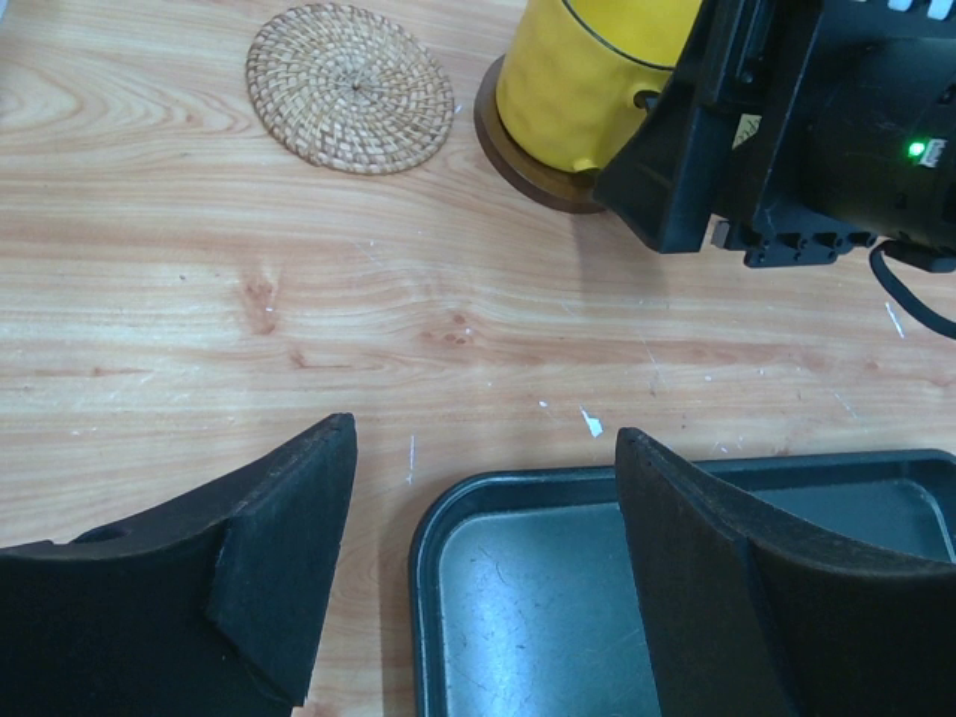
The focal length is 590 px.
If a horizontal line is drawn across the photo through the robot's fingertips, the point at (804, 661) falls below it.
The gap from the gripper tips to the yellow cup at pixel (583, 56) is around 7.5 inches.
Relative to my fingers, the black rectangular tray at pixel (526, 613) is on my right.
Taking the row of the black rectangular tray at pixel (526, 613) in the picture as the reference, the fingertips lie above it.
